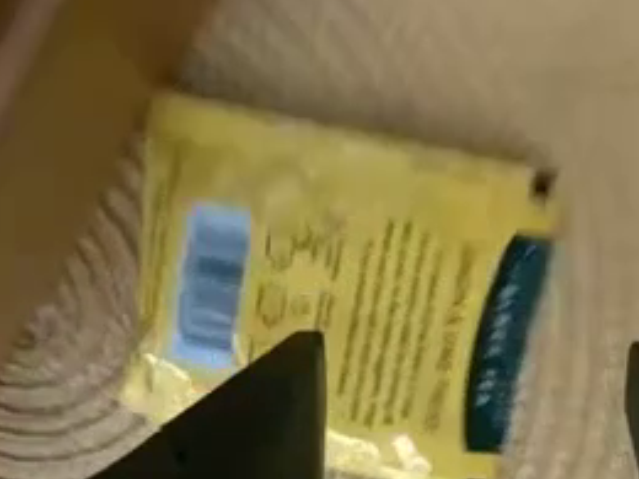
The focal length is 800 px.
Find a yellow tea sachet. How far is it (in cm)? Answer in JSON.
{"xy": [347, 323], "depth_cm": 14.9}
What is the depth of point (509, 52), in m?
0.140
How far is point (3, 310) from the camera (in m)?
0.144
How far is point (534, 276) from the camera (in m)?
0.146
